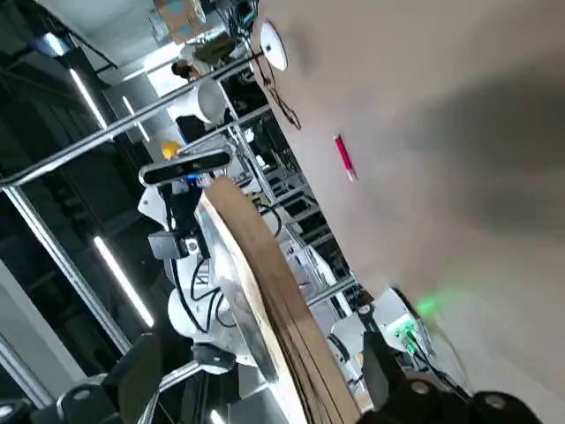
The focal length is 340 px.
(1) I want the one farther from the camera, the surface at x=486, y=345 or the surface at x=37, y=322.
Solution: The surface at x=37, y=322
(2) Say whether the surface at x=85, y=299 sits closer to the lens than the surface at x=312, y=338 does. Return a boolean.
Solution: False
(3) How far away does the surface at x=458, y=164 sit from the point where this was shot? Answer in centimetres.
Solution: 45.8 centimeters
(4) Give the 3D distance separating the surface at x=486, y=345 and the surface at x=326, y=124. Answer in centimetres.
Solution: 63.1 centimeters
(5) Please tell me the depth of the surface at x=326, y=124 as seen from the camera. Answer in centimetres.
Solution: 92.9 centimeters
(6) Is the surface at x=402, y=181 less than 42 centimeters away from where the picture was taken? Return a boolean.
Solution: False
